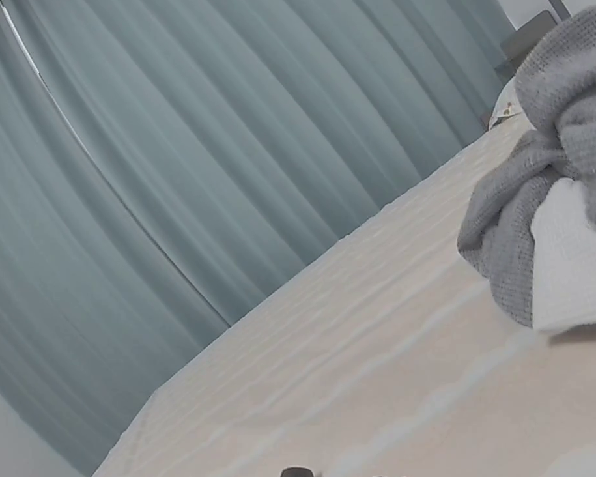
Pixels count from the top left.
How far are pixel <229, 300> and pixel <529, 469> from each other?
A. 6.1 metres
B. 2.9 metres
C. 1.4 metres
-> C
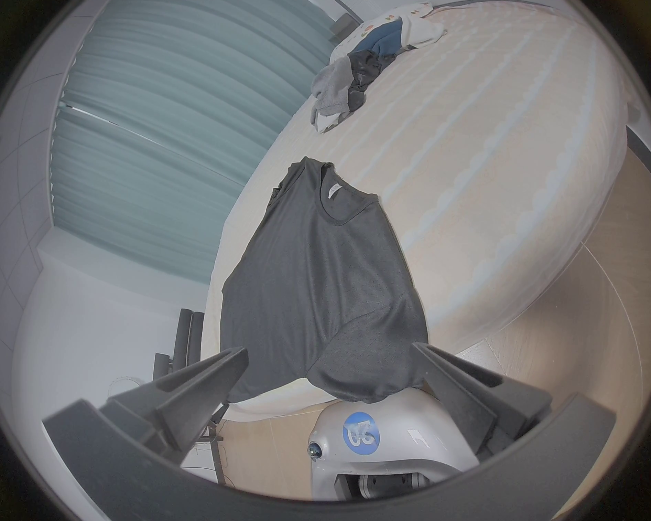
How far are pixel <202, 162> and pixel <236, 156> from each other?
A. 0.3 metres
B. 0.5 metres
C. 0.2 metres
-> A
